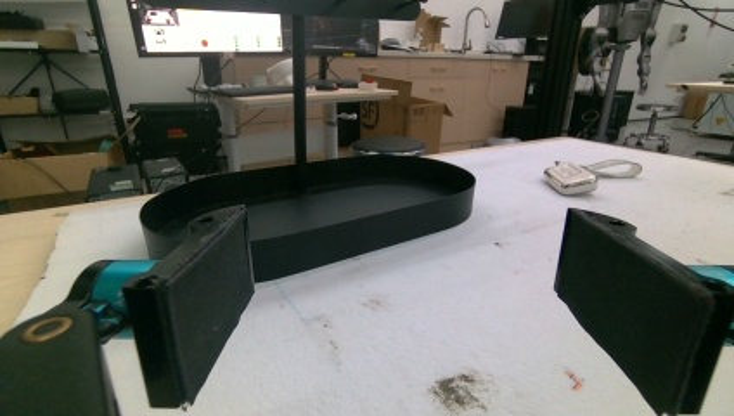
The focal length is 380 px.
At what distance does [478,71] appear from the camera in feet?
9.78

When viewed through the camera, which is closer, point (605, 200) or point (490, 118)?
point (605, 200)

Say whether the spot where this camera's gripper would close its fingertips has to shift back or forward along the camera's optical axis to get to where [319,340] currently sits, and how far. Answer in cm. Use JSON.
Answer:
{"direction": "forward", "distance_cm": 8.2}

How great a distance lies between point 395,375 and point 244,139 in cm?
178.9

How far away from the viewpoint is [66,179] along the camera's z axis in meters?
2.01

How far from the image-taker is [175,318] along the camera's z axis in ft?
0.21

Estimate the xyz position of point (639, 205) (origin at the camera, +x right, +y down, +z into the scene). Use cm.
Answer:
(28.4, -0.3, 38.8)

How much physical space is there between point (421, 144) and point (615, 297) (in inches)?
57.32

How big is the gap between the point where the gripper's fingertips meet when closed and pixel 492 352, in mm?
112

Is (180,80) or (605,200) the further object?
(180,80)

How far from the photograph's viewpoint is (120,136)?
2211 mm

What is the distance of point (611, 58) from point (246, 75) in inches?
111.72

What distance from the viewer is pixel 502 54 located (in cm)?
302.6

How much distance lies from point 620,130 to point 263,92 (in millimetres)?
3504

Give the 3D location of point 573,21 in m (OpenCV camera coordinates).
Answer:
(0.721, -0.650, 1.300)

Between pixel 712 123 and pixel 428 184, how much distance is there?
4.66 meters

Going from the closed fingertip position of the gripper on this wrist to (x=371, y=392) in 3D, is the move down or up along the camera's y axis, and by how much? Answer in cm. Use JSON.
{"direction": "down", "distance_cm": 7.4}

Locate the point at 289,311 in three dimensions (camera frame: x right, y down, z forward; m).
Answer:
(-0.045, 0.060, 0.217)

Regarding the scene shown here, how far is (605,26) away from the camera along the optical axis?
283.9 centimetres

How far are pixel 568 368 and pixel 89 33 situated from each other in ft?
9.87

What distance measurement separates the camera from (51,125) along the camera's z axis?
2.43 meters

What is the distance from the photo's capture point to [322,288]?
0.783ft

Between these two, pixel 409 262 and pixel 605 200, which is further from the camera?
pixel 605 200

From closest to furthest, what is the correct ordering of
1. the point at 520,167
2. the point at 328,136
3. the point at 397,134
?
the point at 520,167 < the point at 328,136 < the point at 397,134

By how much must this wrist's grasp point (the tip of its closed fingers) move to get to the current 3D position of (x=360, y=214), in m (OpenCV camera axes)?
(-0.016, -0.002, 0.240)

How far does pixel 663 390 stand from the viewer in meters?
0.06

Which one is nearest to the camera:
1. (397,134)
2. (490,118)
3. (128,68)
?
(397,134)
